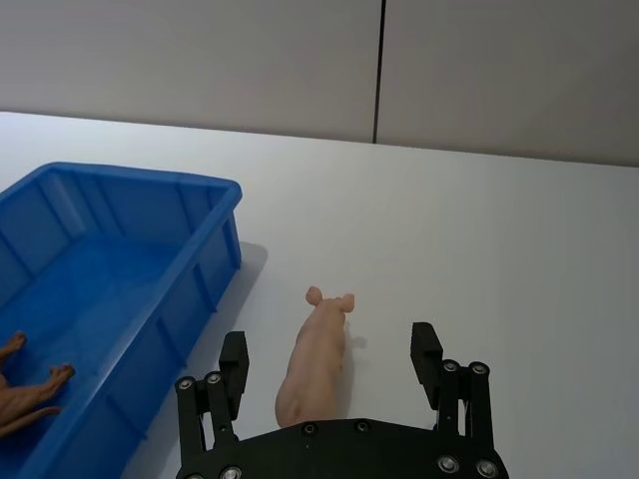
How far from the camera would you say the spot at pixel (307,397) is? 7.5 in
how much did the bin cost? I can't tell the bin's price from a photo.
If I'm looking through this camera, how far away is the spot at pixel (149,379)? 8.5 in
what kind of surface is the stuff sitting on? It's sitting on a plain white tabletop.
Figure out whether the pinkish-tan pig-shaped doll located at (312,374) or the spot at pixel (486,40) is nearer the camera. the pinkish-tan pig-shaped doll located at (312,374)
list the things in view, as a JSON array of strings ["pinkish-tan pig figure", "blue plastic bin", "brown animal figure", "black gripper", "white table", "light wall panels"]
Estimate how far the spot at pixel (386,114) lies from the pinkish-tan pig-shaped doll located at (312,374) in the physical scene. 13.9 in
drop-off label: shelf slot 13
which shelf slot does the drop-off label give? slot 13
